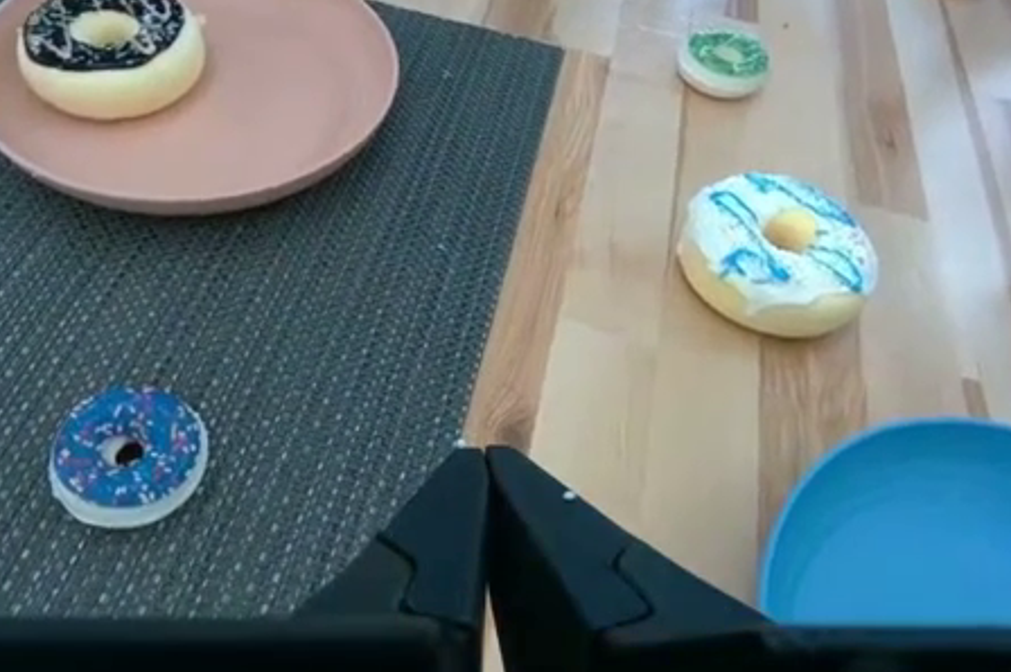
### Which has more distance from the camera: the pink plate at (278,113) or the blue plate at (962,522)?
pink plate

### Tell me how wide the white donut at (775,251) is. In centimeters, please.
7.8

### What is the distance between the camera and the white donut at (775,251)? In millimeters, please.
302

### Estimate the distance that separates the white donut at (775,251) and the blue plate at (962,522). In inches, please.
4.8

